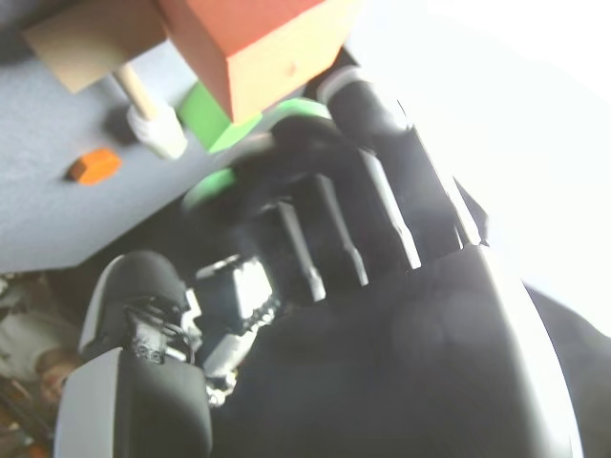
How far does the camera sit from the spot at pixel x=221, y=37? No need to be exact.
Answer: 6in.
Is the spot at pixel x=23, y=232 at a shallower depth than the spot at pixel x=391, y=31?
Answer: Yes.
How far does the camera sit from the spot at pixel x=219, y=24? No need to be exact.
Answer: 6in.
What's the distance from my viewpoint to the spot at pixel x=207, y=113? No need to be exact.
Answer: 15in.
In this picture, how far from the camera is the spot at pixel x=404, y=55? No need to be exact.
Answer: 22in.
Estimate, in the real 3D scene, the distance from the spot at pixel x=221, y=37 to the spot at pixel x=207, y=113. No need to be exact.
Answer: 10in.
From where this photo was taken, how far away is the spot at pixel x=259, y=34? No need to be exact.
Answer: 6in.
